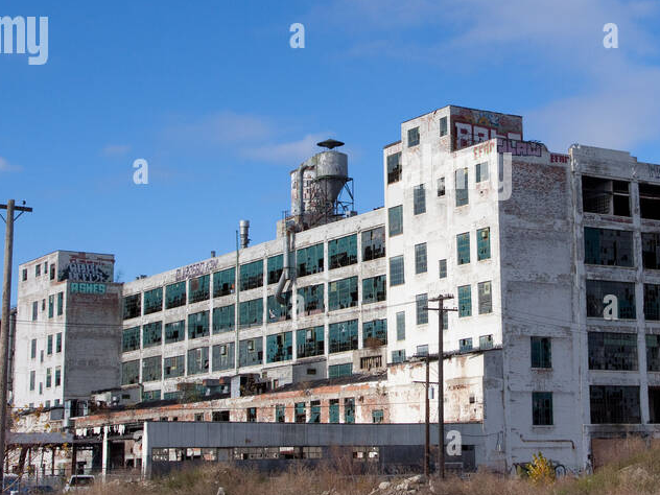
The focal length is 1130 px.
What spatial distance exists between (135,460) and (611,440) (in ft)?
107

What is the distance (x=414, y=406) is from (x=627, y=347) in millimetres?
13193

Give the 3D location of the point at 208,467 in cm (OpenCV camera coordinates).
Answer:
(-535, 978, 5137)

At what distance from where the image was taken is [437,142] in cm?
6714

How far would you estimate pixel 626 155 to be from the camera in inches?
2666

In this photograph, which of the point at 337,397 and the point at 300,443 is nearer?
the point at 300,443

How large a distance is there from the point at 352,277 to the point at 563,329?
681 inches

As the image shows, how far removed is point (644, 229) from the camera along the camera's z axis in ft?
220

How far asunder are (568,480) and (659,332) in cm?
2566

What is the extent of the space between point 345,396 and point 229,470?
22.0 metres

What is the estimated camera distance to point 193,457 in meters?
60.1

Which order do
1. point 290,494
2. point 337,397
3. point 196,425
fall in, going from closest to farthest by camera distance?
point 290,494, point 196,425, point 337,397

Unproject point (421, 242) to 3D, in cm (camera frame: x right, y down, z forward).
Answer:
(558, -29, 6863)

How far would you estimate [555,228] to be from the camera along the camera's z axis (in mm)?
64382

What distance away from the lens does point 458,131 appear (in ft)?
217

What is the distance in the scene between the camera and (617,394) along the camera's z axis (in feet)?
211

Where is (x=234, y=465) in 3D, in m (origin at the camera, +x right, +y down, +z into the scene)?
(-4.25, 9.83, 51.97)

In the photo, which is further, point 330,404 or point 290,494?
point 330,404

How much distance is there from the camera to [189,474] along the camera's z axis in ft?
160

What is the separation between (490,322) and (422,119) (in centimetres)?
1363

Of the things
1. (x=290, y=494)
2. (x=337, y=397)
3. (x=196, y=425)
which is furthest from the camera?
(x=337, y=397)

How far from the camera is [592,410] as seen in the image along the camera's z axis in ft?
208

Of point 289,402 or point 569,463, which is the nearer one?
point 569,463
